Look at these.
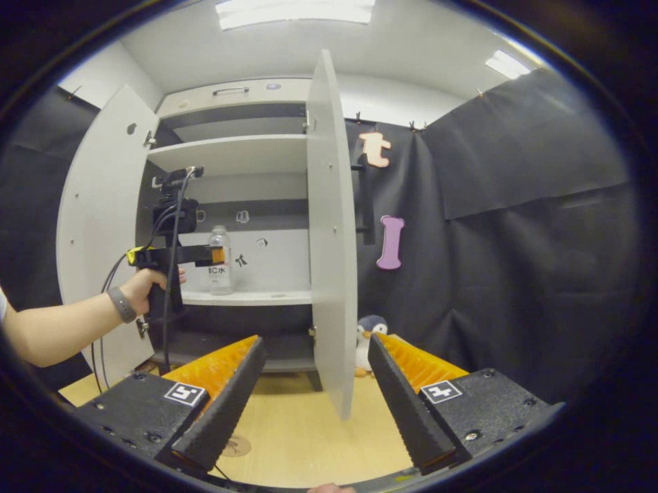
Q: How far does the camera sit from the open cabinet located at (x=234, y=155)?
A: Somewhere near 0.541 metres.
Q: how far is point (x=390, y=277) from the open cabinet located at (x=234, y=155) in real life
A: That's roughly 0.937 metres.
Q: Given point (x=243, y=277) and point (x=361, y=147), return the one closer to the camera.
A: Point (x=243, y=277), I think.
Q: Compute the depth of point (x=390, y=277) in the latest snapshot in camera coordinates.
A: 1.092 metres.
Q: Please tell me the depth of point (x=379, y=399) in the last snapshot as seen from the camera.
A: 0.534 metres.
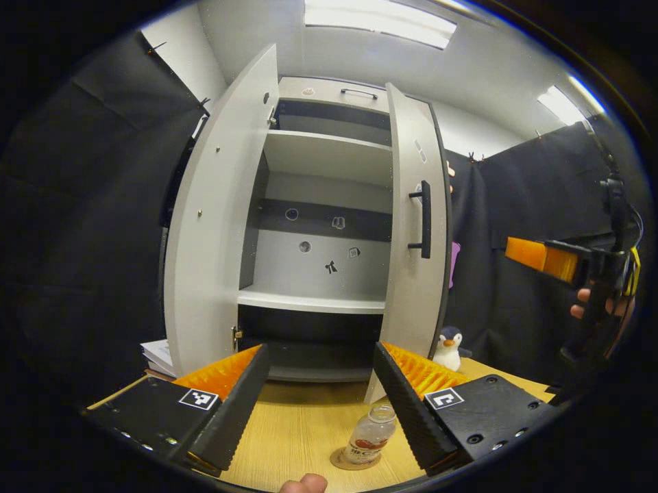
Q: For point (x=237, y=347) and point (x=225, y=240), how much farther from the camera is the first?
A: 0.061 metres more distance.
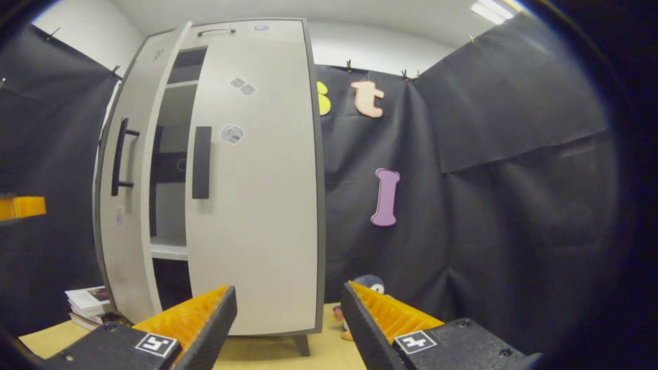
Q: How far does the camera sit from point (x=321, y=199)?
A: The camera is 0.452 metres from point (x=321, y=199).
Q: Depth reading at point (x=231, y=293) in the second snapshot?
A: Roughly 0.370 metres.
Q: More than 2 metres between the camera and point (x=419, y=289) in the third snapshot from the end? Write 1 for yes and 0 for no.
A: 0
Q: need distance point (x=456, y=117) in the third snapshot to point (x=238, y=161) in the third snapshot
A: Around 1.053 metres, point to point.
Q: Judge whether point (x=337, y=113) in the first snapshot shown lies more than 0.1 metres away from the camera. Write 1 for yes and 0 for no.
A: 1
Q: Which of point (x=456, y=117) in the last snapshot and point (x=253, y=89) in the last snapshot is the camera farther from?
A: I'd go with point (x=456, y=117) in the last snapshot.
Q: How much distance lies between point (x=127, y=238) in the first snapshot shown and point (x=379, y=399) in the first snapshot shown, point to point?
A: They're about 0.899 metres apart.
